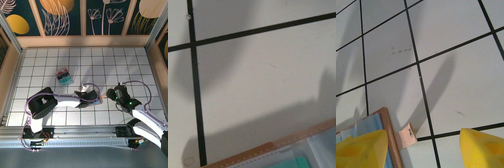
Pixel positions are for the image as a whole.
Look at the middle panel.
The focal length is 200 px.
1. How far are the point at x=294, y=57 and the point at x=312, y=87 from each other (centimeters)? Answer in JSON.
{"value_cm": 2.0}
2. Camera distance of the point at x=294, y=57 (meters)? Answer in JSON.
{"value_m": 0.118}
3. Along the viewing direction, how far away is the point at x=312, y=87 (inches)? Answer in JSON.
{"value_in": 4.4}
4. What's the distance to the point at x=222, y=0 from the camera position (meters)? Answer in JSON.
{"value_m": 0.135}
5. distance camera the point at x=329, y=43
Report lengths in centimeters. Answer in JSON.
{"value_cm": 11.8}
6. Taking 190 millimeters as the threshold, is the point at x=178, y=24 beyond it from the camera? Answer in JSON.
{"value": false}
